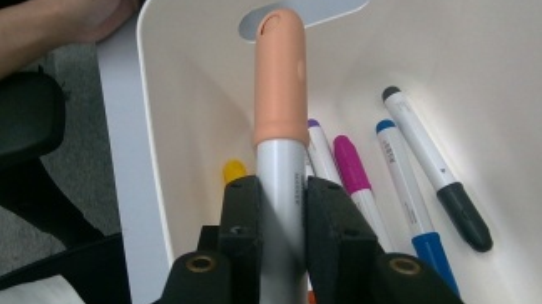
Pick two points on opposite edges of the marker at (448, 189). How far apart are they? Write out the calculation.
Actual span ≈ 13.1 cm
Opposite edges: (387, 90), (486, 251)
Span in the image = sqrt((486 - 387)^2 + (251 - 90)^2) = 189 px
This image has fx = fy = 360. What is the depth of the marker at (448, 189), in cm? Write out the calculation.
Distance from the camera = focal length * actual span / span in the image = 360 * 13.1 / 189 = 25.0 cm
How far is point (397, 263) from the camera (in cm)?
6.9
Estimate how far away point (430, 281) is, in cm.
6.3
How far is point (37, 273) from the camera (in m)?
0.497
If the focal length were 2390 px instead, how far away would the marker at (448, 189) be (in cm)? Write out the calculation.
Distance from the camera = focal length * actual span / span in the image = 2390 * 13.1 / 189 = 165.7 cm
